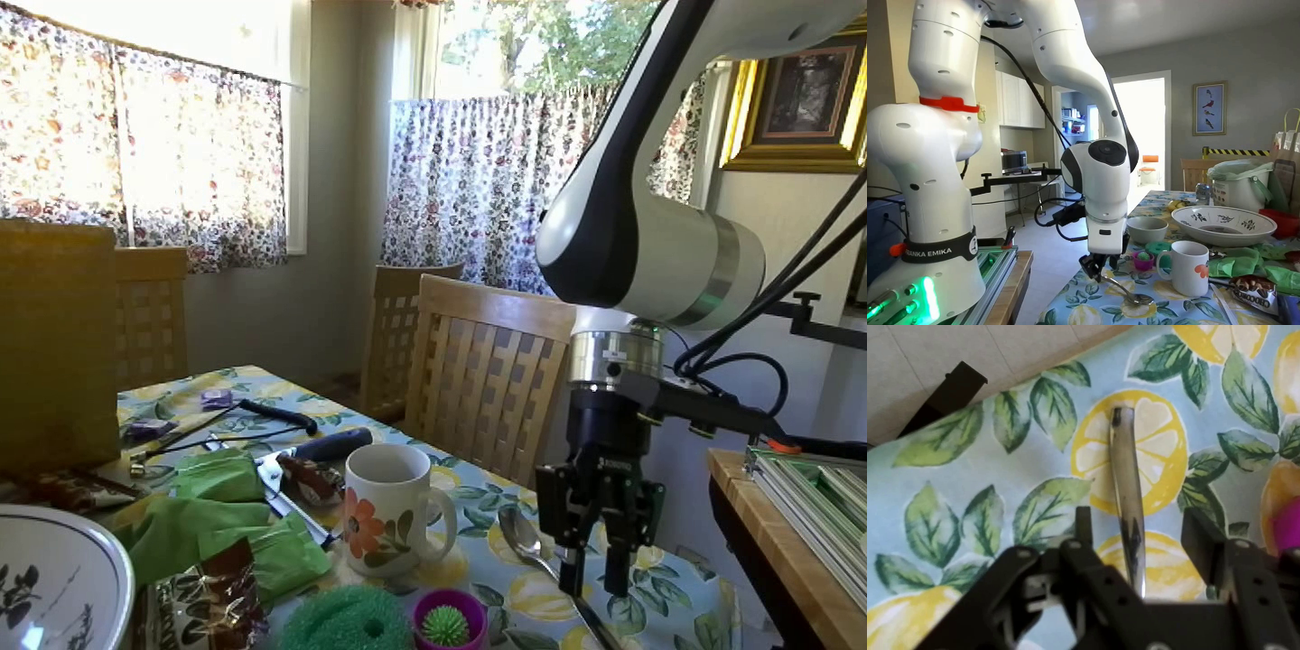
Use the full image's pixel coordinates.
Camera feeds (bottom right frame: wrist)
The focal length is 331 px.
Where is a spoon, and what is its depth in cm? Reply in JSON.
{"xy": [1126, 482], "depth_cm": 19.0}
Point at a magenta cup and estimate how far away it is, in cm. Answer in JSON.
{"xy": [1295, 518], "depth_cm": 20.3}
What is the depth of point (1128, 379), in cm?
19.9
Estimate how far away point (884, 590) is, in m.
0.16
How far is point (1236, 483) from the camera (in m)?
0.22
